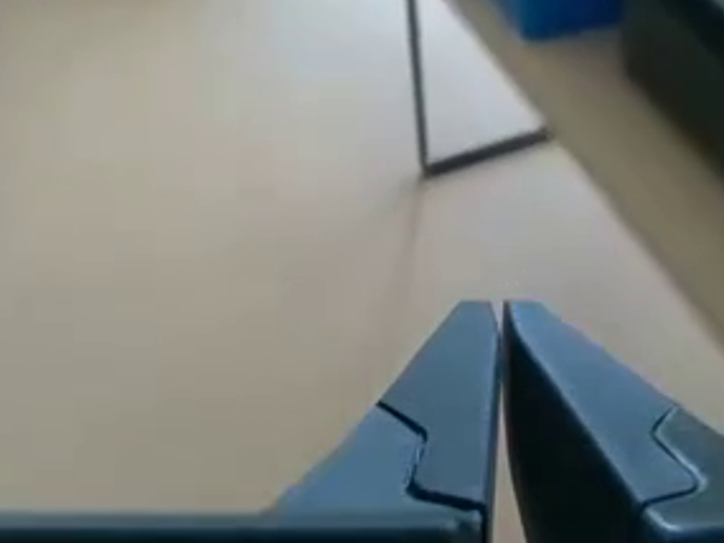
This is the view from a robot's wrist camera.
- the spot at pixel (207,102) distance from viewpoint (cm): 46
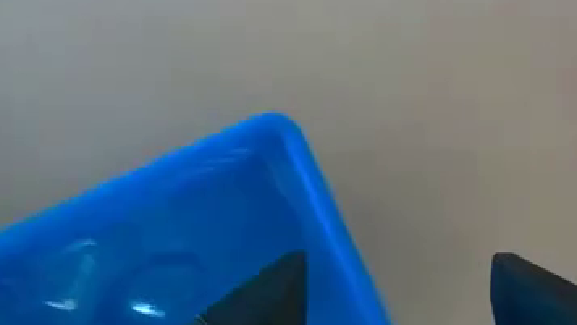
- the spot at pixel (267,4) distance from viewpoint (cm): 19
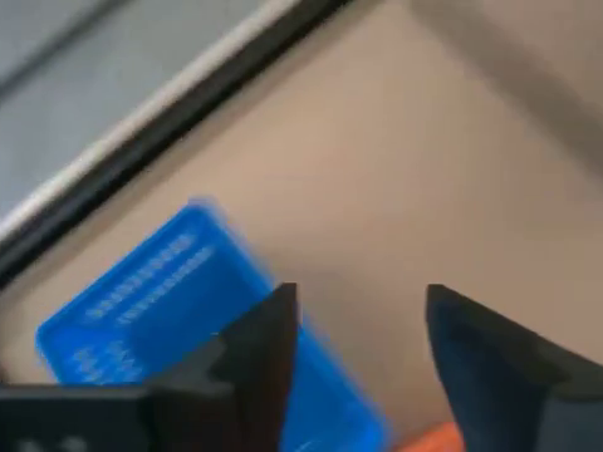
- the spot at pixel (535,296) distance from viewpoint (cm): 26
